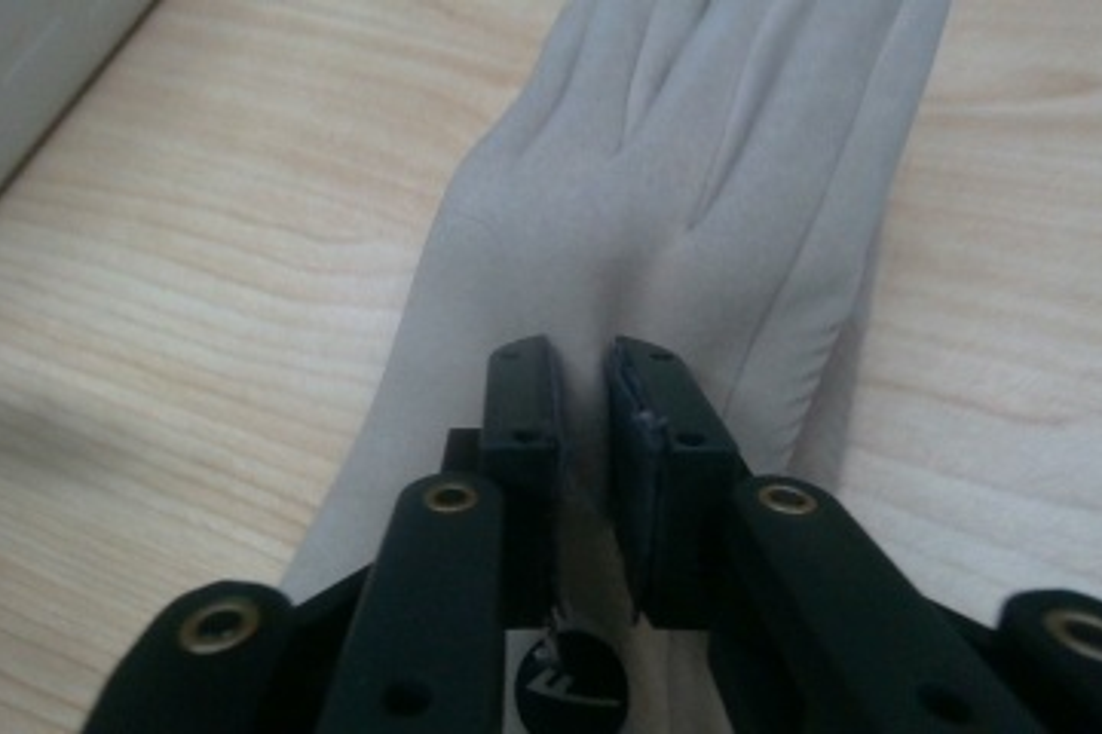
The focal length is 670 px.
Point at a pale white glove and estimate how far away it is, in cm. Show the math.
Pixel: (659, 215)
Edge pixels: (425, 251), (819, 375)
Size in pixels = sqrt((819 - 425)**2 + (375 - 251)**2) = 413 px
Actual size ~ 6.8 cm
Depth = focal length * actual size / size in pixels = 670 * 6.8 / 413 = 11.0 cm
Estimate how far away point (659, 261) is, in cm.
10.1
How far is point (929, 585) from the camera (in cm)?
11.6
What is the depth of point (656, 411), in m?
0.080
